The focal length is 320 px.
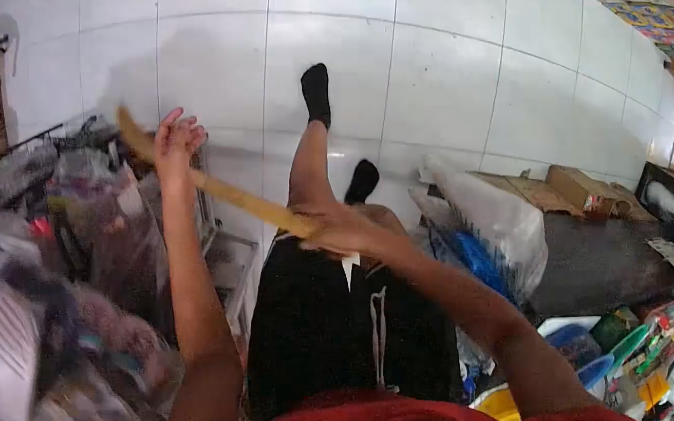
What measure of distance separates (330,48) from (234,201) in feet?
1.95

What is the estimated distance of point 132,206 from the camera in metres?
0.47

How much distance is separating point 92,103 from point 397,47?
1.14 metres

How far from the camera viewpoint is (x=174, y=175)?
1.208ft

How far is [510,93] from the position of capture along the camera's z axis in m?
0.98

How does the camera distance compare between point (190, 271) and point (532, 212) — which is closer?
point (190, 271)

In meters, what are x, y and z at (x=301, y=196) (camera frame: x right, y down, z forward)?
(-0.076, -0.030, 0.678)

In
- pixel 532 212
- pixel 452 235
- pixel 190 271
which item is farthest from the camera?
pixel 452 235

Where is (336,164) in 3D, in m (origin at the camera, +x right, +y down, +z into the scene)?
(-0.002, -0.159, 1.080)

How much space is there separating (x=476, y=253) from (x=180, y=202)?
1.807 feet

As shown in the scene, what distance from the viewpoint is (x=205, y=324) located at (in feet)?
1.15

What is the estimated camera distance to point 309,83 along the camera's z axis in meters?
0.93

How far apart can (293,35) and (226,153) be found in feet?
1.62

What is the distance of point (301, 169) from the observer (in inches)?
28.13

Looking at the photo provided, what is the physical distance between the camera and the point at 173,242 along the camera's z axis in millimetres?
361

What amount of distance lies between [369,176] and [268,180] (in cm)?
36.4

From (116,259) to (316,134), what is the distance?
591 mm

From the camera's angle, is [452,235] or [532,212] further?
[452,235]

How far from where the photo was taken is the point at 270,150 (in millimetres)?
1060

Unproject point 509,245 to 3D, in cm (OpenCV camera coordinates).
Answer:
(34.7, 7.7, 56.6)

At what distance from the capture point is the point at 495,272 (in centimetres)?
55.8

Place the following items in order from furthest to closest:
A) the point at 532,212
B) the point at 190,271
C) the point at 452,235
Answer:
1. the point at 452,235
2. the point at 532,212
3. the point at 190,271
